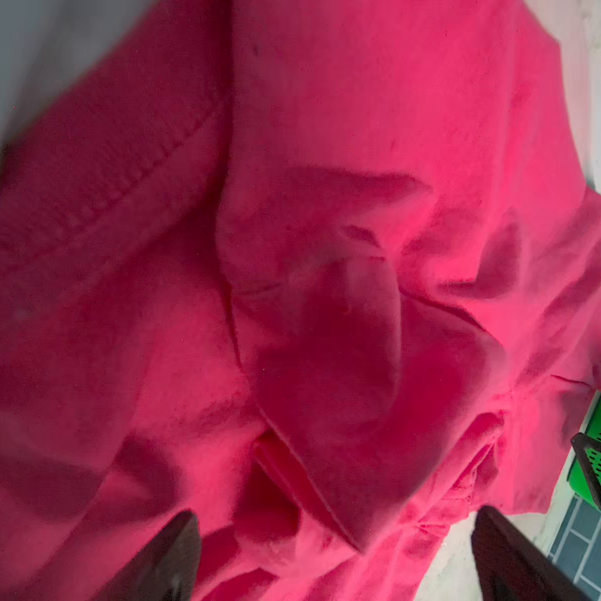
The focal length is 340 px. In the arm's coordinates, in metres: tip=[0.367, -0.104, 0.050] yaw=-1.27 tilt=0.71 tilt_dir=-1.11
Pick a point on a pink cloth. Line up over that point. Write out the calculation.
Pink cloth: pixel (278, 305)
Going straight down, the gripper lands at: (330, 522)
Error right in the image ≈ -0.001 m
Error up in the image ≈ 0.054 m
Image right, in the arm's axes = (cos(yaw), sin(yaw)) = (cos(-1.27), sin(-1.27)) = (0.296, -0.955)
Image up, in the arm's axes = (-sin(yaw), cos(yaw)) = (0.955, 0.296)
Move = error right * image right + error up * image up = -0.001 * (0.296, -0.955) + 0.054 * (0.955, 0.296) = (0.051, 0.017) m
Goal = tip + move = (0.367, -0.104) + (0.051, 0.017) = (0.418, -0.087) m
Length of the move = sqrt(0.051^2 + 0.017^2) = 0.054 m
Already lined up (within 0.02 m)? 0.054 >= 0.02, so no
